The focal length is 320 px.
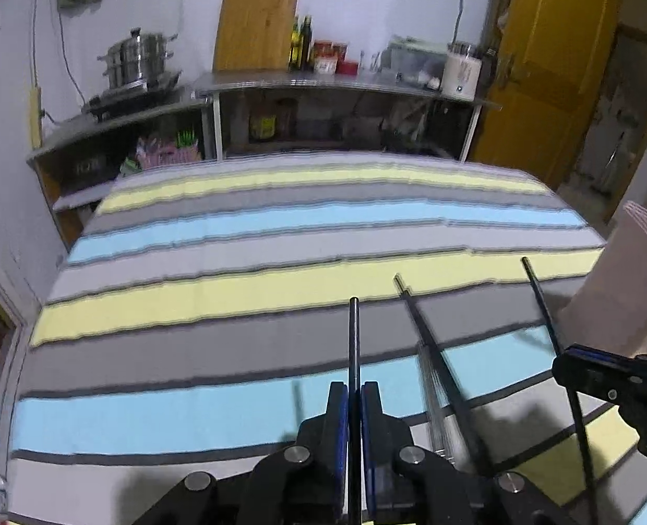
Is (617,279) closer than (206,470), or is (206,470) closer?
(206,470)

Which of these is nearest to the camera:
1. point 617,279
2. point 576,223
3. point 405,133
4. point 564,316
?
point 617,279

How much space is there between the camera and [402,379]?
205 millimetres

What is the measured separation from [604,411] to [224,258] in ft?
1.23

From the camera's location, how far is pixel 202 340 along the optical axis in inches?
8.71

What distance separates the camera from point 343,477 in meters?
0.07

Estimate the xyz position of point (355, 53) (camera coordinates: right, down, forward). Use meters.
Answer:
(0.117, -0.990, 1.272)

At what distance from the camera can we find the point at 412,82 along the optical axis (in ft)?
3.89

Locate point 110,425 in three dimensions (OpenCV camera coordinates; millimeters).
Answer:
(-150, 102, 162)

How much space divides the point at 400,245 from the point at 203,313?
19.6 cm

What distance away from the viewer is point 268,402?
7.42 inches

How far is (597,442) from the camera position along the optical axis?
15.3cm

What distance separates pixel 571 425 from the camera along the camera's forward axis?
168mm

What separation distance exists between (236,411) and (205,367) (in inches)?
1.60

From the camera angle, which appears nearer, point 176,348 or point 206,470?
point 206,470

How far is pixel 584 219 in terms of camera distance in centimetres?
204.0

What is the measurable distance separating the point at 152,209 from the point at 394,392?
0.34 metres

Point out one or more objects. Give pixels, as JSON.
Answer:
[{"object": "thin black chopstick", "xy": [354, 340]}]
